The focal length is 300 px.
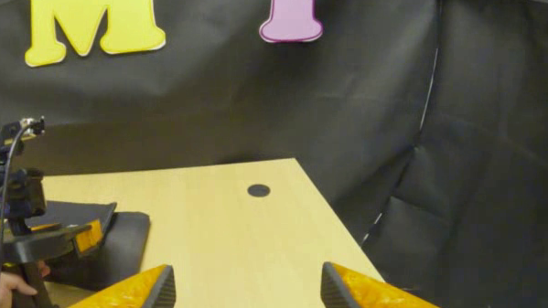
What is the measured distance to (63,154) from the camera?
0.645m

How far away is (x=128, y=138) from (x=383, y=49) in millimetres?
738

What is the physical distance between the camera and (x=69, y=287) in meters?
0.365

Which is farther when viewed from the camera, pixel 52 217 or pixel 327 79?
pixel 327 79

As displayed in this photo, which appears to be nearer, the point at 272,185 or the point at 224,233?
the point at 224,233

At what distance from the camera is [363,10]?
670 millimetres

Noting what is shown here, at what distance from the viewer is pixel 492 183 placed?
25.84 inches

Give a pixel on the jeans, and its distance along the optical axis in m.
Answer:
(120, 238), 0.483 m

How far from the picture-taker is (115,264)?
42.5cm

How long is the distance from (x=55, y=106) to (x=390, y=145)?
970 mm

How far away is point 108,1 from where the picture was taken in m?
0.507

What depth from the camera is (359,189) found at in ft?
3.150

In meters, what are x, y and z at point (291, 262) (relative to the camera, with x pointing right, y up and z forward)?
(0.034, -0.216, 0.486)

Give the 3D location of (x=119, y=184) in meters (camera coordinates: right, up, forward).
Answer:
(-0.390, -0.089, 0.673)

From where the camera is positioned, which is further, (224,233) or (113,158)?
(113,158)

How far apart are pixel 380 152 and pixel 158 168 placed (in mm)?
666

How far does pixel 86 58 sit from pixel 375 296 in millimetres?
731

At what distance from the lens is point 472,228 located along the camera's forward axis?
71.6cm
